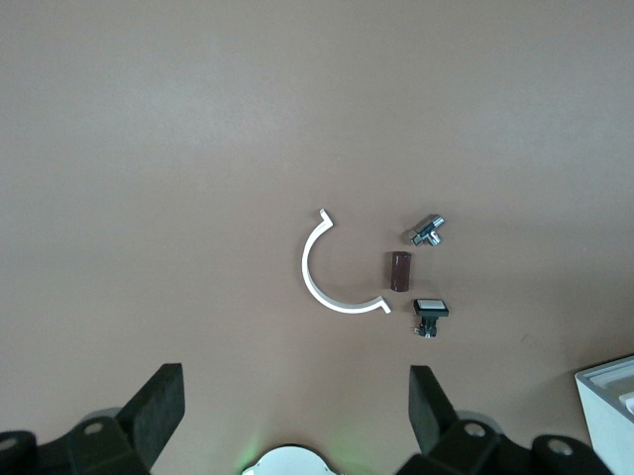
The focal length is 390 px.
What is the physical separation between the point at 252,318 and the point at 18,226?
0.415m

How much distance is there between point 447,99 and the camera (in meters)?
0.577

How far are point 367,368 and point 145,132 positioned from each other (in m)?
0.536

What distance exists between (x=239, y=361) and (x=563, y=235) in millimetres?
583

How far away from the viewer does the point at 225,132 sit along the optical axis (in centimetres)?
59.2

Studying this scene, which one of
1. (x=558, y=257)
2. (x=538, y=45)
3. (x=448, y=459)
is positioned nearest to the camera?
(x=448, y=459)

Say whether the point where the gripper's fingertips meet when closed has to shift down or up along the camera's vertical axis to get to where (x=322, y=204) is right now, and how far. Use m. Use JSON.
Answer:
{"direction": "up", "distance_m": 0.122}

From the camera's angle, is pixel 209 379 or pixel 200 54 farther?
pixel 209 379

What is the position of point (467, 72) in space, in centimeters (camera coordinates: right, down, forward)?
(21.9, -25.2, 56.8)

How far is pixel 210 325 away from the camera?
0.661m

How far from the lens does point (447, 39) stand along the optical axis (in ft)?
1.835

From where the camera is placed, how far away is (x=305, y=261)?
0.619 m

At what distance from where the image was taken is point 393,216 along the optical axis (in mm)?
615

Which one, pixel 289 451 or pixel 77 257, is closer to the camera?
pixel 77 257

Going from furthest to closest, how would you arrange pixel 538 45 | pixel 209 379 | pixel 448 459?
pixel 209 379
pixel 538 45
pixel 448 459

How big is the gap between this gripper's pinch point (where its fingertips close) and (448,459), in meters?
0.084

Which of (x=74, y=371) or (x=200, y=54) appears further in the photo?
(x=74, y=371)

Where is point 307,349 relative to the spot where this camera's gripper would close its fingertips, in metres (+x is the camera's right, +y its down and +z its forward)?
(-0.012, 0.126, 0.503)

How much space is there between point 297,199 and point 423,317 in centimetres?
27.9

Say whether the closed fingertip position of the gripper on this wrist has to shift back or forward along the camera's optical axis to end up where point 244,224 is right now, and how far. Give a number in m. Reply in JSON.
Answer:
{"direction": "forward", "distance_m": 0.458}

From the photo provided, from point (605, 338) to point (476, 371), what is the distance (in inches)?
8.83

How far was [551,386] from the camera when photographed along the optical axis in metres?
0.674

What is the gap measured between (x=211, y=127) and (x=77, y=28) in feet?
0.782

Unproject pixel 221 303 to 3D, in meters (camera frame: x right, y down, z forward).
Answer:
(-0.168, 0.105, 0.652)

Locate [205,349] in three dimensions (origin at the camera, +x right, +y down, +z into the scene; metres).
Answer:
(-0.201, 0.190, 0.671)

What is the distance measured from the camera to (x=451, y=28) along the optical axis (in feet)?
1.824

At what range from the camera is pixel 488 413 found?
27.06 inches
